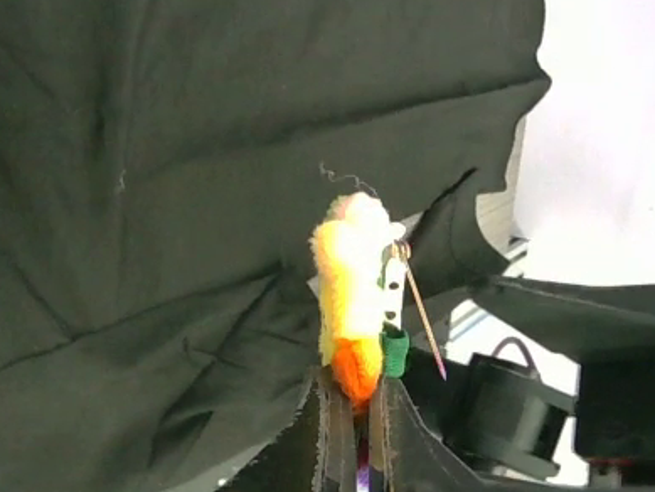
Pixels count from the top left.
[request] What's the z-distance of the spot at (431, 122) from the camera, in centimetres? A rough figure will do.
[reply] 51
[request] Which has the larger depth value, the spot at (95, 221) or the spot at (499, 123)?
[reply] spot at (499, 123)
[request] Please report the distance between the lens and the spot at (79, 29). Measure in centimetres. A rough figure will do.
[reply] 27
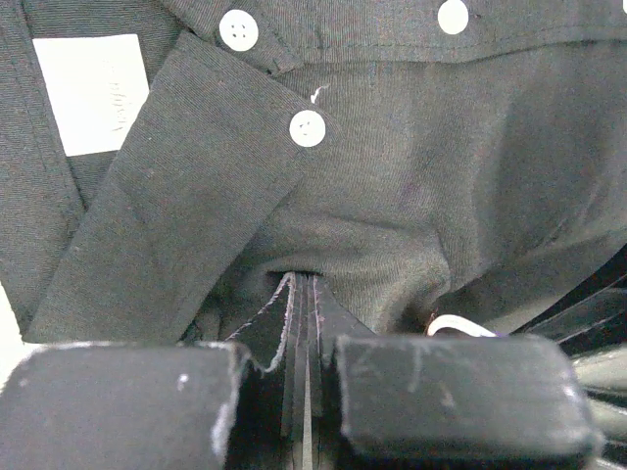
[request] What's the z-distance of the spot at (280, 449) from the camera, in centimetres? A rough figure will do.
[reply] 7
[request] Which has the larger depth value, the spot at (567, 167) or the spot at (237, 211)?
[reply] spot at (567, 167)
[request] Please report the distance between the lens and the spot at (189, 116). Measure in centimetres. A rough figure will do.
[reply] 12
